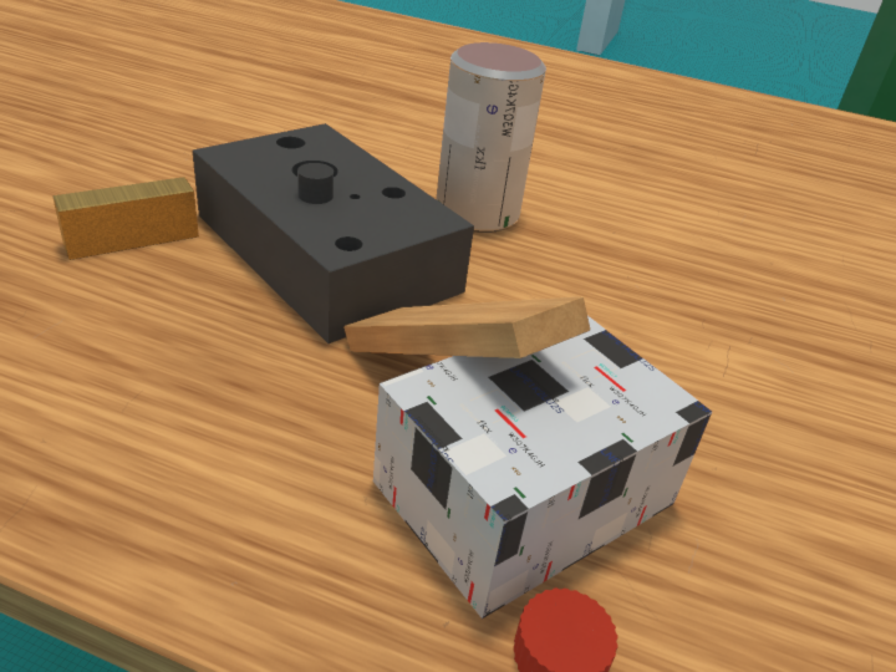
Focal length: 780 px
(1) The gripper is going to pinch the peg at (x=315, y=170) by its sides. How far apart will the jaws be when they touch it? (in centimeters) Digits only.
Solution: 2.2
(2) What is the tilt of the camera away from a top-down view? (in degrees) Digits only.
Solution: 53
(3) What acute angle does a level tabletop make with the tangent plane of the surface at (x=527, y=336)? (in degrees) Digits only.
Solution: 55
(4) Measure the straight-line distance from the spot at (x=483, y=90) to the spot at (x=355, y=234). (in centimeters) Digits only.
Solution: 13.9
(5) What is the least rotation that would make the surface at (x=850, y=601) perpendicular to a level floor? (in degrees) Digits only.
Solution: 90
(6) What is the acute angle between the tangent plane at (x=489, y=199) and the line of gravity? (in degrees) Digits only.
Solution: 0
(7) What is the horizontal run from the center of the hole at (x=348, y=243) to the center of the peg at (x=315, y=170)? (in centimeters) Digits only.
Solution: 6.1
